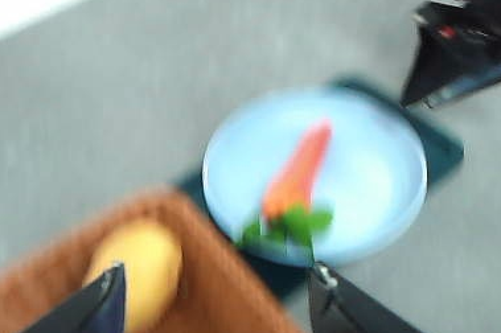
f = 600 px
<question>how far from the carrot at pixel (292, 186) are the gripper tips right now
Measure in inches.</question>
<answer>16</answer>
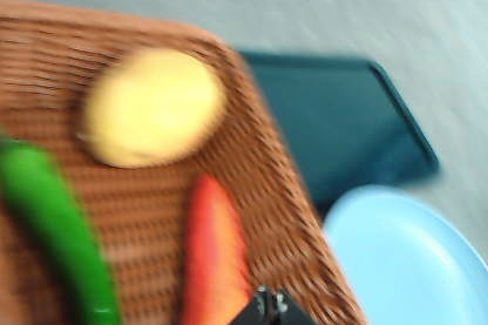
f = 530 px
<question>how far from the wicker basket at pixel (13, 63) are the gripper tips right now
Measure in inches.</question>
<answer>10</answer>
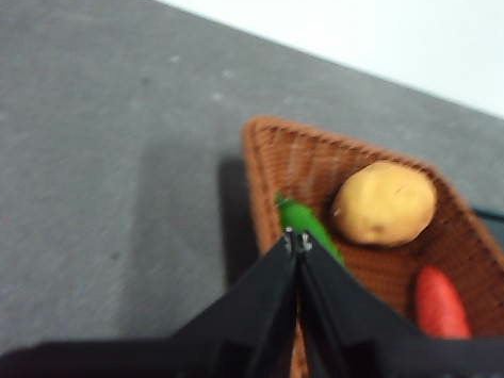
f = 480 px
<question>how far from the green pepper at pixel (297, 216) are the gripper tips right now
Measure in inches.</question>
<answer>8</answer>
